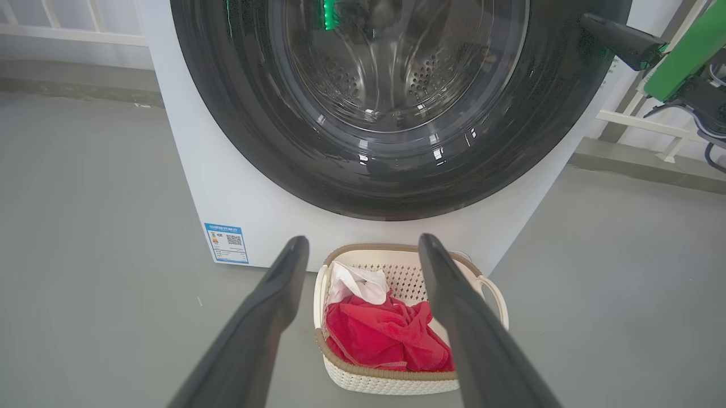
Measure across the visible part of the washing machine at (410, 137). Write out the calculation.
Physical size: about 58.0 cm
Endpoints: (174, 137), (581, 137)
Size in pixels = 581 - 174 = 407 px
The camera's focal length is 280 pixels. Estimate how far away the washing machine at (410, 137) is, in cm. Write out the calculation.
Depth = focal length * physical size / size in pixels = 280 * 58.0 / 407 = 39.9 cm
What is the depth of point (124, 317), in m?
0.478
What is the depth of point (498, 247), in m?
0.521
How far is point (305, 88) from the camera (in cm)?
37.4
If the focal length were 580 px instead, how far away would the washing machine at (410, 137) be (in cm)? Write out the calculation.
Depth = focal length * physical size / size in pixels = 580 * 58.0 / 407 = 82.7 cm
